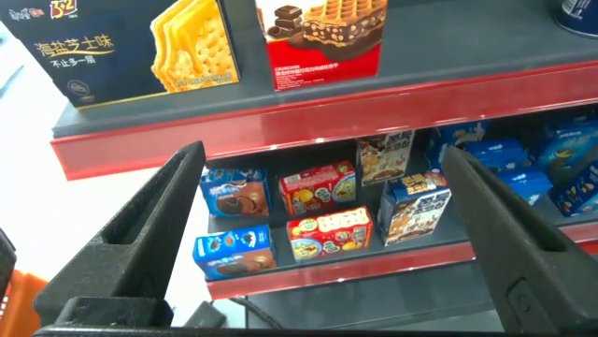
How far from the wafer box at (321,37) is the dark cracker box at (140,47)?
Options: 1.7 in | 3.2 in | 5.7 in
5.7 in

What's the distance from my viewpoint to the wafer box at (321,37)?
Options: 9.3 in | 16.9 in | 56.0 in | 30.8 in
9.3 in

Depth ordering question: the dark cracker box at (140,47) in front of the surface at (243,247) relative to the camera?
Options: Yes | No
Yes

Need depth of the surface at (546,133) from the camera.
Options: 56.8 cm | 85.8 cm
56.8 cm

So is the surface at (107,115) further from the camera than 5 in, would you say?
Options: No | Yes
Yes

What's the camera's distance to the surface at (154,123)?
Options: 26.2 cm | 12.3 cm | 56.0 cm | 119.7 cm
26.2 cm

